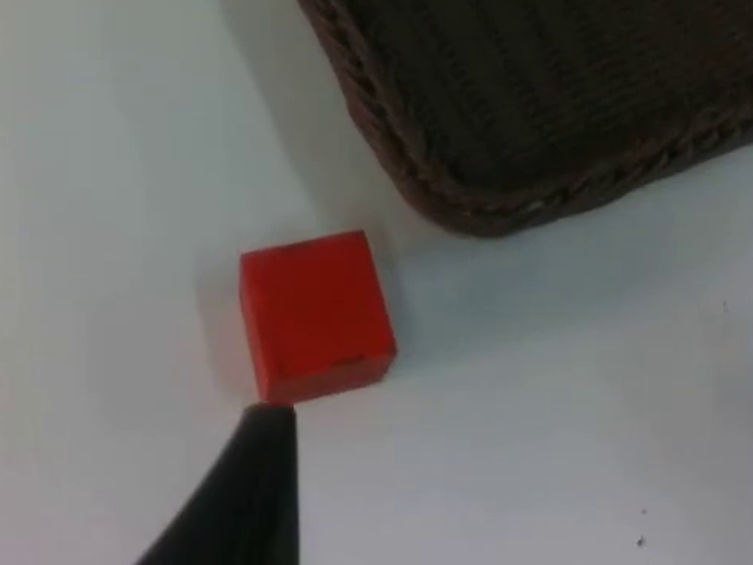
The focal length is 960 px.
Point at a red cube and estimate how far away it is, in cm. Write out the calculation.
Pixel: (313, 305)
Edges: (301, 243), (332, 392)
Span in the image = √((332 − 301)² + (392 − 243)²) = 152 px
Actual span ≈ 5.9 cm
Distance from the camera = focal length × actual span ÷ span in the image = 960 × 5.9 ÷ 152 = 37.3 cm
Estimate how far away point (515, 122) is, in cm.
43.2
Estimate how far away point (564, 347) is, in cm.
40.7
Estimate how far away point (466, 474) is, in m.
0.382
